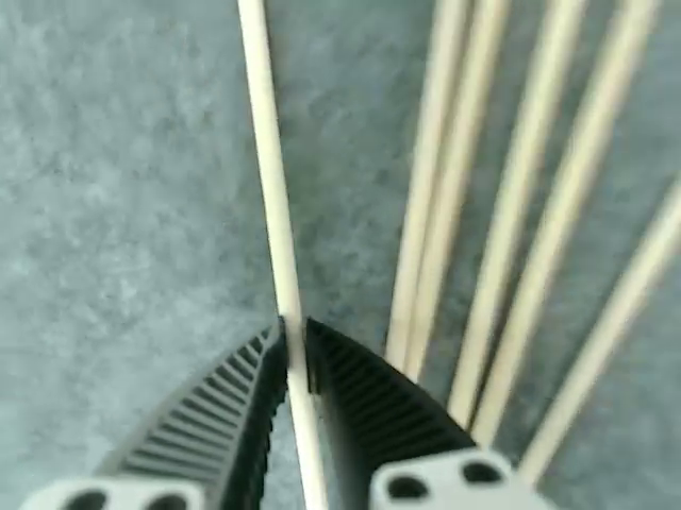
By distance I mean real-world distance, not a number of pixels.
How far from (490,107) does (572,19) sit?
24 mm

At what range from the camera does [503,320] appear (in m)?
0.13

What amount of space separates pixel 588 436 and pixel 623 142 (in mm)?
77

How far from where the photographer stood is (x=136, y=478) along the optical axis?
0.248ft

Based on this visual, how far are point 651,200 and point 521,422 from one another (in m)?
0.07

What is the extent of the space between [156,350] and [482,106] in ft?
0.36

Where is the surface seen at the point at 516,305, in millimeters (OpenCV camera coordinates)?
(48, 15, 126)

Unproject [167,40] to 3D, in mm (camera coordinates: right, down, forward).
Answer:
(-39, -49, 115)

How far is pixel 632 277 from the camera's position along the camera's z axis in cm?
11.9

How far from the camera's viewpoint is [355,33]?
0.11m

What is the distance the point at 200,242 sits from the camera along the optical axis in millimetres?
132

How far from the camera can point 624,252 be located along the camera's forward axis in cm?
11.8

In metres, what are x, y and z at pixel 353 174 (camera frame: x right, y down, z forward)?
(0.006, -0.018, 0.121)

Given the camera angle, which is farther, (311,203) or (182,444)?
(311,203)

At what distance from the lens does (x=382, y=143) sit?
0.12 m

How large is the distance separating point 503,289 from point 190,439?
0.274 ft

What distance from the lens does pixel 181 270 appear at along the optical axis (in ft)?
0.44

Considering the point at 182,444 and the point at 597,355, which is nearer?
the point at 182,444

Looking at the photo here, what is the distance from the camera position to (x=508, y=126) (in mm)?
114

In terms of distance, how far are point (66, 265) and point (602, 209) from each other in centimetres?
14.2

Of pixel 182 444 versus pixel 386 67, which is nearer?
pixel 182 444
